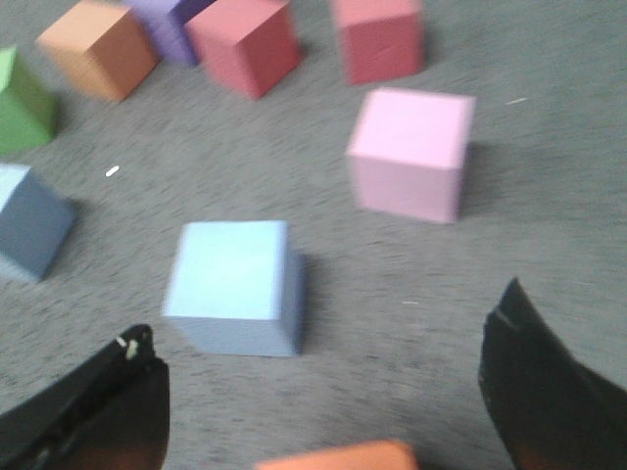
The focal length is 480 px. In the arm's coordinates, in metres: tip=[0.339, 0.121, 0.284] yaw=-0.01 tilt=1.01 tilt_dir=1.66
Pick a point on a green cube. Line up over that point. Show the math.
Green cube: pixel (21, 108)
Spot straight below the gripper: (366, 455)
Offset right in the picture ≈ -0.263 m
Offset up in the picture ≈ 0.275 m
Picture right, in the arm's axes = (cos(yaw), sin(yaw)) = (cos(-0.01), sin(-0.01)) = (1.000, -0.010)
Picture up, in the arm's axes = (-sin(yaw), cos(yaw)) = (0.010, 1.000)
Move = offset right * picture right + offset up * picture up = -0.263 * (1.000, -0.010) + 0.275 * (0.010, 1.000) = (-0.260, 0.278) m
Goal = tip + move = (0.339, 0.121) + (-0.260, 0.278) = (0.079, 0.399) m
Distance to move = sqrt((-0.260)^2 + 0.278^2) = 0.381 m
Lined up already (within 0.02 m)? 0.381 >= 0.02, so no
